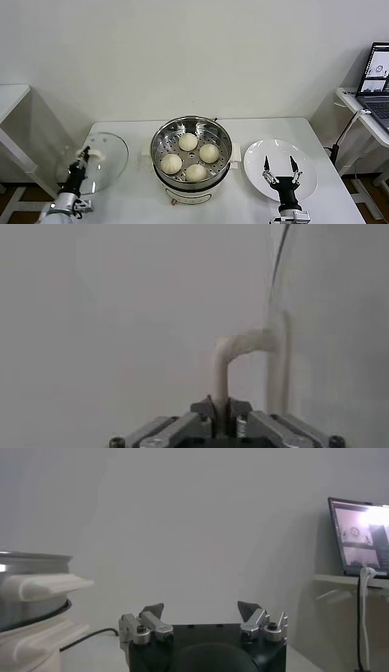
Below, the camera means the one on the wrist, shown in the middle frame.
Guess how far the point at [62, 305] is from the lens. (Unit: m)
0.485 metres

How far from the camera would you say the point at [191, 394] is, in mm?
510 millimetres

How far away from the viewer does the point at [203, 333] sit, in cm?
49.9 centimetres

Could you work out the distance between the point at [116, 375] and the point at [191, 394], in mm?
117 millimetres

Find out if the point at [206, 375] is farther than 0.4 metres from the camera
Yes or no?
Yes

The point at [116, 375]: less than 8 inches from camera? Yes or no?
No

